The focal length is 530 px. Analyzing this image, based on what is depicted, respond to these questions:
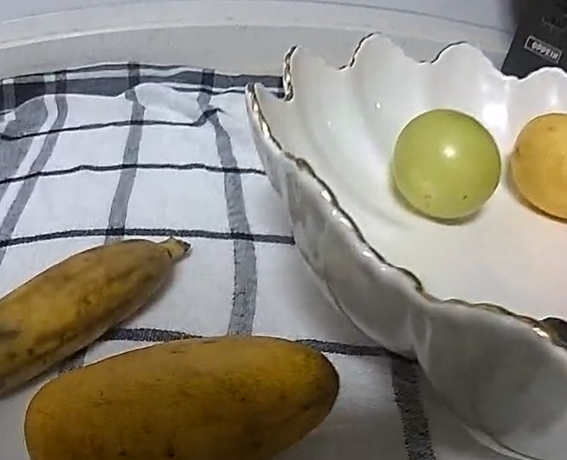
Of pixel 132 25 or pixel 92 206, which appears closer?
pixel 92 206

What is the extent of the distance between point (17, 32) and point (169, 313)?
32.2cm

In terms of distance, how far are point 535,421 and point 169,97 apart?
0.309 metres

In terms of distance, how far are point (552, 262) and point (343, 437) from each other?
0.475ft

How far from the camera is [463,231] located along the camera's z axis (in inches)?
9.45

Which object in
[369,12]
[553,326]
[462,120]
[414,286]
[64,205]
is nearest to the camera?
[414,286]

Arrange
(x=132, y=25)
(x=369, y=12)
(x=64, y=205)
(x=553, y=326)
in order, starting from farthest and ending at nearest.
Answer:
1. (x=369, y=12)
2. (x=132, y=25)
3. (x=64, y=205)
4. (x=553, y=326)

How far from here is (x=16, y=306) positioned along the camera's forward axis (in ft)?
0.488

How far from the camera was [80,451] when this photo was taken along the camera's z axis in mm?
102

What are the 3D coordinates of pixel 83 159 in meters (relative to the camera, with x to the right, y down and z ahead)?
(-0.110, -0.044, 0.287)

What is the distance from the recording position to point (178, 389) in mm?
110

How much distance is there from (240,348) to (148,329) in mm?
69

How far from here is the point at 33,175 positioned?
27.2cm

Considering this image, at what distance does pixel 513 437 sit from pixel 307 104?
15.6 cm

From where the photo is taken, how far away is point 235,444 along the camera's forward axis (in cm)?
10.8

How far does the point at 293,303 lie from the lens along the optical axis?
7.73 inches

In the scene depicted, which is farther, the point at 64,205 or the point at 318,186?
the point at 64,205

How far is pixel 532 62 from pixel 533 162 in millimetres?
188

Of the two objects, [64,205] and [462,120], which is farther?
[64,205]

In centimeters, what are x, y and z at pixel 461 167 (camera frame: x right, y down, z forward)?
(7.5, -3.0, 21.9)

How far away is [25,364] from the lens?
0.471 feet

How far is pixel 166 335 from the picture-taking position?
6.97 inches

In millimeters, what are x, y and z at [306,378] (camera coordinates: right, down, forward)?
(5, 33, 118)
